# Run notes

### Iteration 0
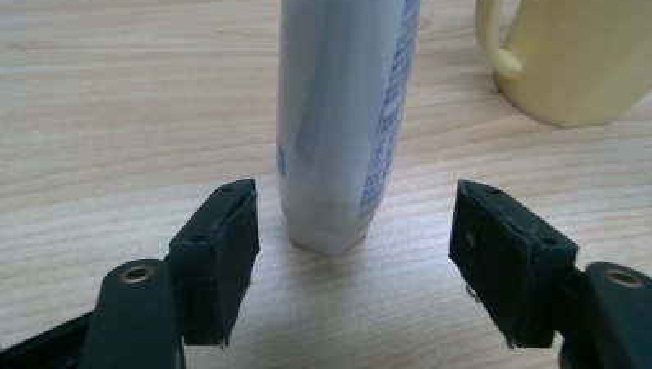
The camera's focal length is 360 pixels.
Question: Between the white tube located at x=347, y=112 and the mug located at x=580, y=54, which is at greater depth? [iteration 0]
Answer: The mug

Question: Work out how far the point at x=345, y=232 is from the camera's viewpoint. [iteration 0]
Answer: 0.12 meters


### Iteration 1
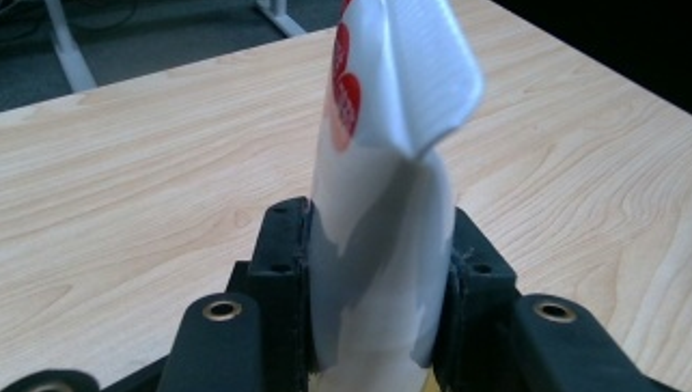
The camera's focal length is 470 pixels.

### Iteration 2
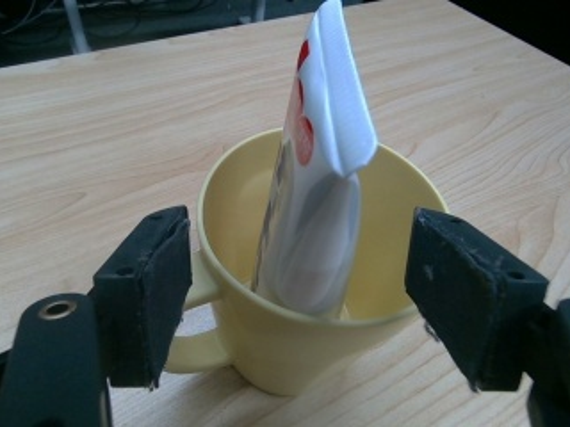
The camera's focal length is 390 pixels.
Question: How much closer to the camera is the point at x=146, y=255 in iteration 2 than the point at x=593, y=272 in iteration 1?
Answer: 0.23 meters


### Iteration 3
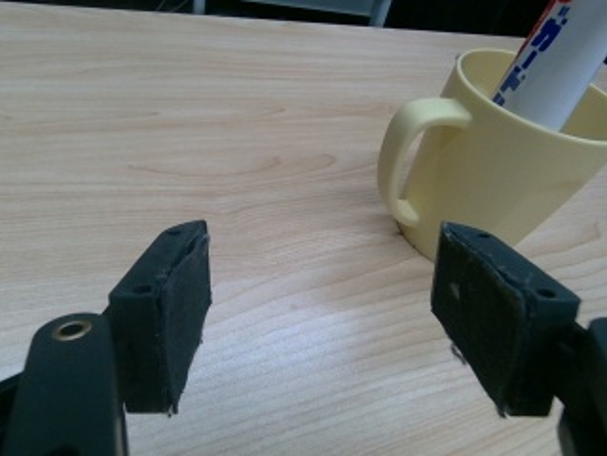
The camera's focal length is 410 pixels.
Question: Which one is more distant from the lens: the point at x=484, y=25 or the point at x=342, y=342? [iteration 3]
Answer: The point at x=484, y=25

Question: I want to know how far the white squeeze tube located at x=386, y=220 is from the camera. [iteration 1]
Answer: 0.07 meters


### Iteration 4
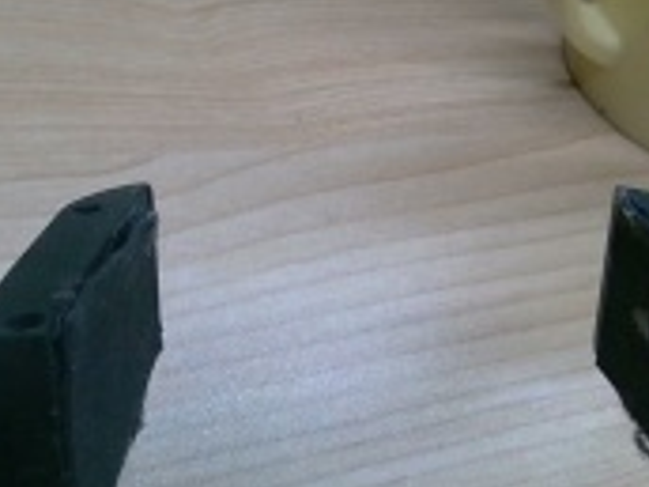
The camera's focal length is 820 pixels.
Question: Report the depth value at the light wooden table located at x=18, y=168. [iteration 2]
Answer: 0.25 meters

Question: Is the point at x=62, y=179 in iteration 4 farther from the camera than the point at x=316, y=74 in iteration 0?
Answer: Yes

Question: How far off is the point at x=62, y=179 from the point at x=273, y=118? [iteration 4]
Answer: 0.05 meters

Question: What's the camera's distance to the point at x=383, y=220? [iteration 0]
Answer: 0.15 meters

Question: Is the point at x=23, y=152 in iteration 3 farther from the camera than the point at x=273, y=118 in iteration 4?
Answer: Yes

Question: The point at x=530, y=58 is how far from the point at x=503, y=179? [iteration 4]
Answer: 0.05 meters

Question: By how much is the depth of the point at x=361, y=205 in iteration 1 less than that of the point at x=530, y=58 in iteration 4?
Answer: 0.17 meters

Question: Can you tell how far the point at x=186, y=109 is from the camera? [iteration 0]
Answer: 0.18 meters

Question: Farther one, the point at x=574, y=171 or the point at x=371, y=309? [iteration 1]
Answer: The point at x=574, y=171

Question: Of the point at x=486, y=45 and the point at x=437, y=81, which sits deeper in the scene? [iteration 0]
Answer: The point at x=437, y=81

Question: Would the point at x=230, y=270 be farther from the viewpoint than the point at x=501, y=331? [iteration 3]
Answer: Yes

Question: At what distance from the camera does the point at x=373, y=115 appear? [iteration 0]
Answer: 0.09 meters

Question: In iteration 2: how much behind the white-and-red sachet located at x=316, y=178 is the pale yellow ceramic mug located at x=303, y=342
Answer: 0.05 meters

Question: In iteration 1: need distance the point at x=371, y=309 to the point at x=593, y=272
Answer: 0.28 meters

